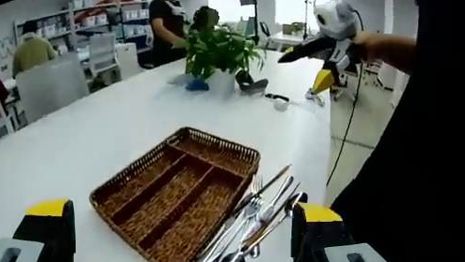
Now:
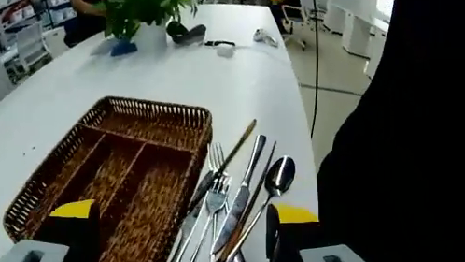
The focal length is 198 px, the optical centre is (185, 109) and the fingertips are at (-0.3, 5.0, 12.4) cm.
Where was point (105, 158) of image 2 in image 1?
[180, 170]
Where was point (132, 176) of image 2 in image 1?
[201, 185]
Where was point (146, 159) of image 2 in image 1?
[210, 176]
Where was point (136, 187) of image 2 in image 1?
[200, 193]
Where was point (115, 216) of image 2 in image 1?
[183, 208]
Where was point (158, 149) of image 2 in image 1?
[221, 171]
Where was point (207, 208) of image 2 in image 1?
[244, 215]
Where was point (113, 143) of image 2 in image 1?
[188, 161]
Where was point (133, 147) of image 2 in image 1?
[204, 167]
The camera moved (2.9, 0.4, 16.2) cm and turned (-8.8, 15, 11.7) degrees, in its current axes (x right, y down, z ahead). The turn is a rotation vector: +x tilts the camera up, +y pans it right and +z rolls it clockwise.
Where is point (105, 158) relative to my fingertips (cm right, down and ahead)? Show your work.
In image 1: (180, 170)
Lens distortion: too large to triangulate
Depth by eye ~ 33.1 cm
Right of the camera ~ -14.5 cm
Down from the camera ~ 8.9 cm
Offset = (right, down, depth) - fingertips = (-14.5, 8.9, 33.1) - (-0.3, 5.0, 12.4) = (-14.2, 3.9, 20.7) cm
Between the fingers? no
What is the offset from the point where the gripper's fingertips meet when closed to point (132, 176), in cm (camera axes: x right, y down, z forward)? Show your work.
In image 1: (201, 185)
Lens distortion: too large to triangulate
Depth by eye ~ 27.2 cm
Right of the camera ~ -7.9 cm
Down from the camera ~ 9.8 cm
Offset = (right, down, depth) - fingertips = (-7.9, 9.8, 27.2) - (-0.3, 5.0, 12.4) = (-7.6, 4.8, 14.8) cm
Between the fingers? no
